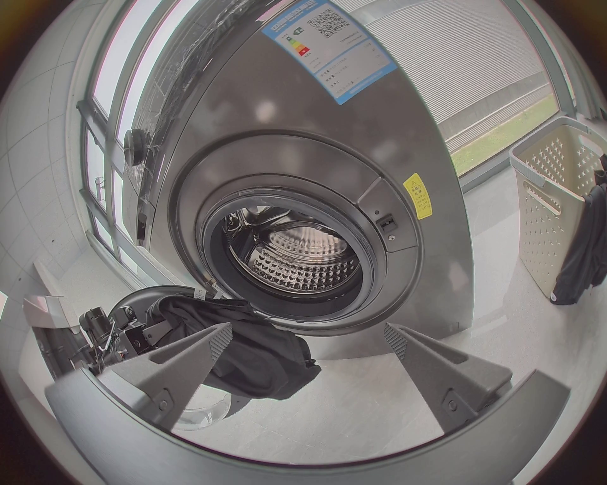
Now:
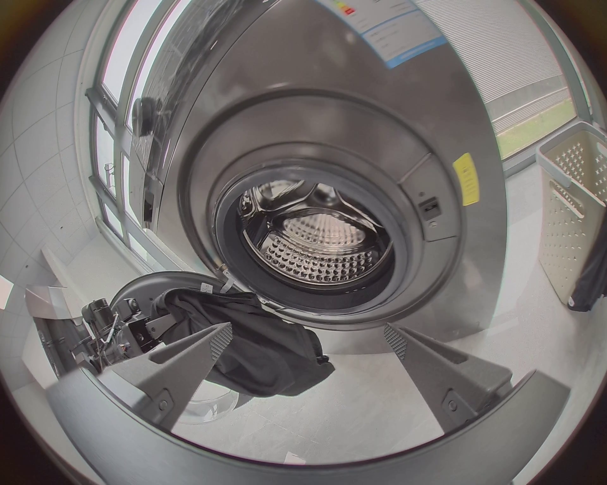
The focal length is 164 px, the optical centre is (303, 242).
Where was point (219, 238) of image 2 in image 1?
[207, 255]
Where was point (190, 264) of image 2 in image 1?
[181, 278]
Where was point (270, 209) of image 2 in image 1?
[256, 223]
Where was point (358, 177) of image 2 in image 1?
[319, 201]
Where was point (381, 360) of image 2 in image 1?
[368, 364]
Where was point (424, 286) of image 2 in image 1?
[394, 291]
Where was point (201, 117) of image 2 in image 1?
[185, 152]
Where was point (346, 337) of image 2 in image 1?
[334, 342]
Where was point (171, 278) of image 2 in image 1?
[164, 292]
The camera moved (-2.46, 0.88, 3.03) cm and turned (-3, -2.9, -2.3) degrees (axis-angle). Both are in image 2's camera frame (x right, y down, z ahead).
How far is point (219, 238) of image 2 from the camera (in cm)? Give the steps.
Same point in image 1: (207, 255)
Lens distortion: too large to triangulate
Depth by eye: about 26.6 cm
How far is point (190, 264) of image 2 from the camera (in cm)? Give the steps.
Same point in image 1: (181, 278)
Lens distortion: too large to triangulate
Depth by eye: about 36.5 cm
